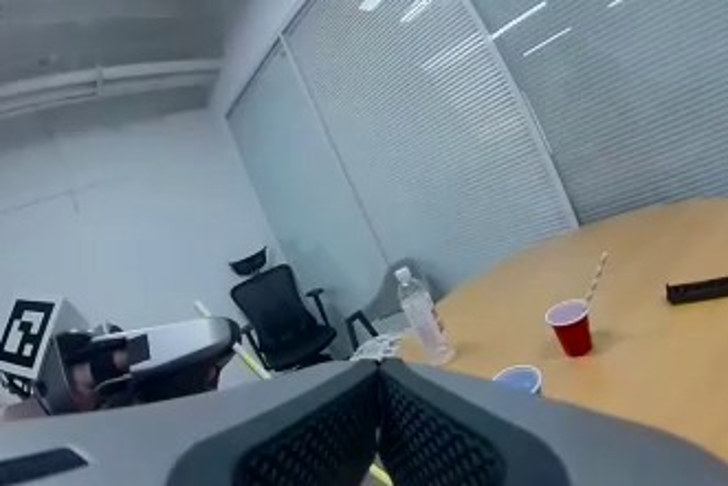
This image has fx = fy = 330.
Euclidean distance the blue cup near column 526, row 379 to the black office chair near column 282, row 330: 94.0 inches.
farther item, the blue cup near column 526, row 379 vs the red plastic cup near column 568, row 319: The red plastic cup.
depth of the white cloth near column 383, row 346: 62.7 inches.
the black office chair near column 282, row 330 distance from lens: 95.6 inches.
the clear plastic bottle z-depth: 26.5 inches.
